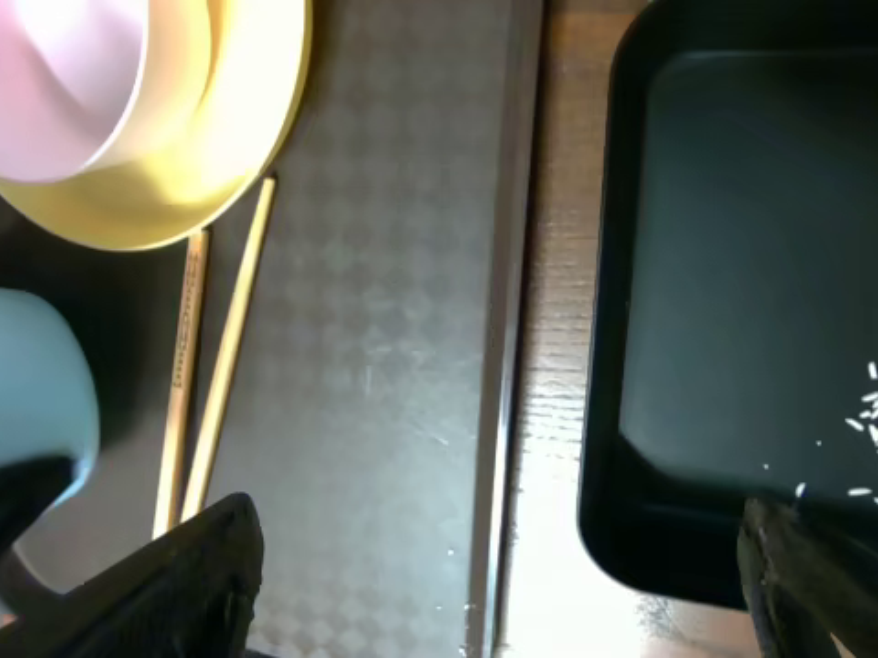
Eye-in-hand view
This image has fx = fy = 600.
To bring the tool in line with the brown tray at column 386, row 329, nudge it left.
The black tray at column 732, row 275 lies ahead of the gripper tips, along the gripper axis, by 4.9 inches.
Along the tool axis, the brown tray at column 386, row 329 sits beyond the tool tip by 5.9 inches.
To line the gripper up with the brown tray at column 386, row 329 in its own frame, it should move 1.7 inches to the left and 1.2 inches down.
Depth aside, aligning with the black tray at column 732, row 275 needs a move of 3.3 inches to the right and 0.1 inches up.
